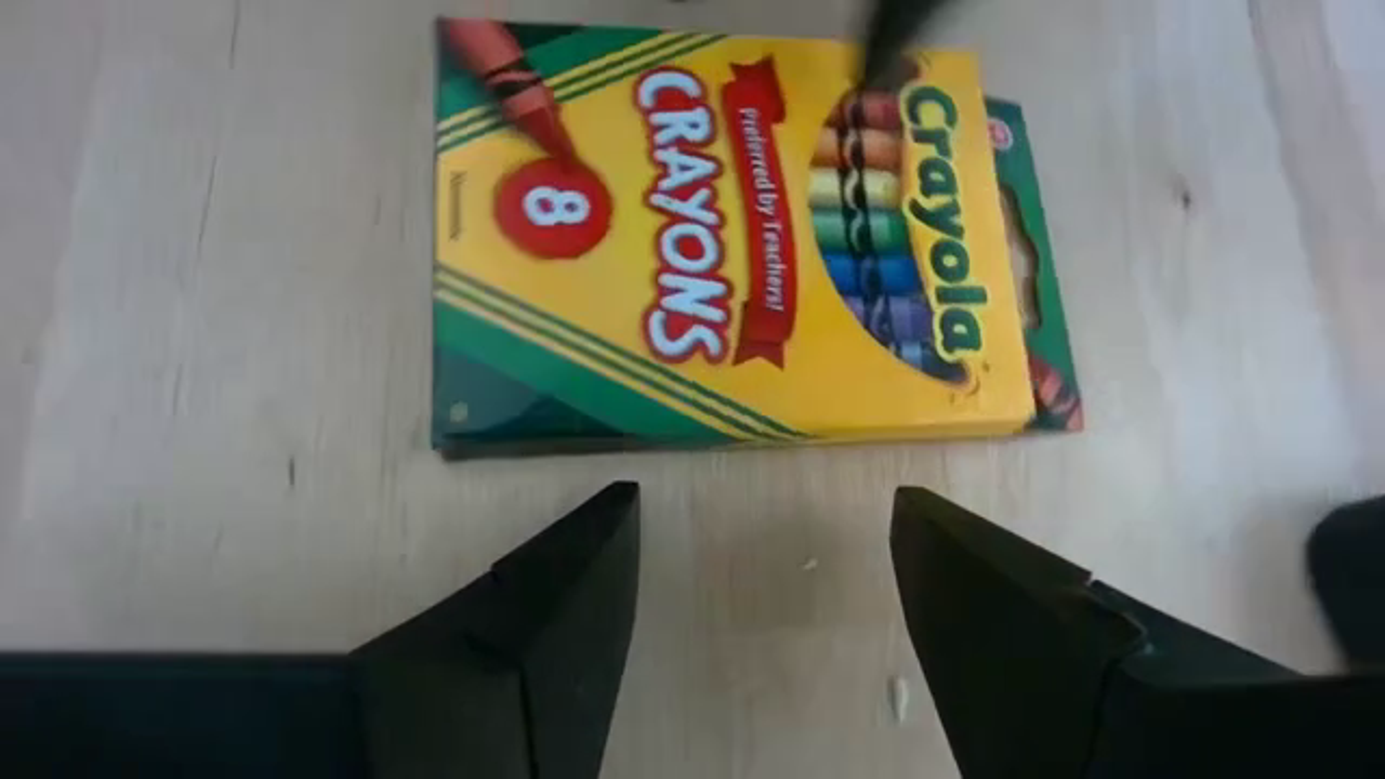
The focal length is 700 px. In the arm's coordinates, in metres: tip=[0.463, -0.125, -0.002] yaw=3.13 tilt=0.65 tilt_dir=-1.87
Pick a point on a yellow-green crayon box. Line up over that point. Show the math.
Yellow-green crayon box: pixel (736, 228)
Spot straight below the gripper: (759, 519)
Offset right in the image ~ -0.006 m
Offset up in the image ~ 0.046 m
Image right, in the arm's axes = (cos(yaw), sin(yaw)) = (cos(3.13), sin(3.13)) = (-1.000, 0.012)
Image up, in the arm's axes = (-sin(yaw), cos(yaw)) = (-0.012, -1.000)
Move = offset right * image right + offset up * image up = -0.006 * (-1.000, 0.012) + 0.046 * (-0.012, -1.000) = (0.005, -0.046) m
Goal = tip + move = (0.463, -0.125) + (0.005, -0.046) = (0.468, -0.171) m
Length of the move = sqrt(0.005**2 + (-0.046)**2) = 0.046 m
Already lined up (within 0.02 m)? 0.046 >= 0.02, so no
